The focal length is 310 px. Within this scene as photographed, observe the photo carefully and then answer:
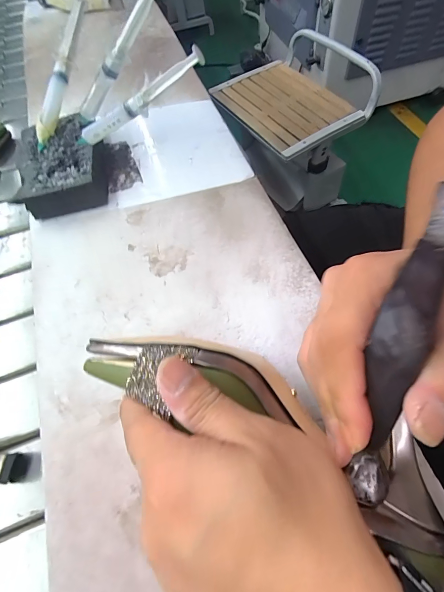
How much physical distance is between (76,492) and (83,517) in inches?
0.64

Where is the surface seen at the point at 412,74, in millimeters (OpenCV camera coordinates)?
(878, -1022, 1262)

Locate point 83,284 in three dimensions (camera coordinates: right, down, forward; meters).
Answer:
(-0.129, -0.013, 0.307)

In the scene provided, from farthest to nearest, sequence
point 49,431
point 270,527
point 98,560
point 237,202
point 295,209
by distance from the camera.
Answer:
point 295,209 > point 237,202 > point 49,431 > point 98,560 > point 270,527

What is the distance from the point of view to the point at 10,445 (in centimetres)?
30.8

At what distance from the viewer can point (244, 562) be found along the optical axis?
122 millimetres

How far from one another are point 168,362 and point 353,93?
1.576m

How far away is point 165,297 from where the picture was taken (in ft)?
0.954

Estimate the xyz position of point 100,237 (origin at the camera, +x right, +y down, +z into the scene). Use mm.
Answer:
(-123, -63, 329)

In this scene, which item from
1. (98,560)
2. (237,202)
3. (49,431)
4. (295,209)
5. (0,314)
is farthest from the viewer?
(295,209)

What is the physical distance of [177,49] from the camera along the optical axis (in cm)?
52.2

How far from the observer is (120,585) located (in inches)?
8.17

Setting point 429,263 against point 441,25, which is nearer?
point 429,263

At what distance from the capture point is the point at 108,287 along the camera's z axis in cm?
30.2

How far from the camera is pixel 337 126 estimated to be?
2.465 ft

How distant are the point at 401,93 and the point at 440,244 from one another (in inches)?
67.78

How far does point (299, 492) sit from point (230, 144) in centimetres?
36.8

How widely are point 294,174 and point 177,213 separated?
2.616ft

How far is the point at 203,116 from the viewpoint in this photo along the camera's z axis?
40.0 cm

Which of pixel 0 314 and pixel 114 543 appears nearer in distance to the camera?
pixel 114 543

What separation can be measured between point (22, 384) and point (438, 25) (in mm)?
1749

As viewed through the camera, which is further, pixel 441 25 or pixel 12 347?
pixel 441 25

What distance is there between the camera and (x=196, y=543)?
12.6 cm
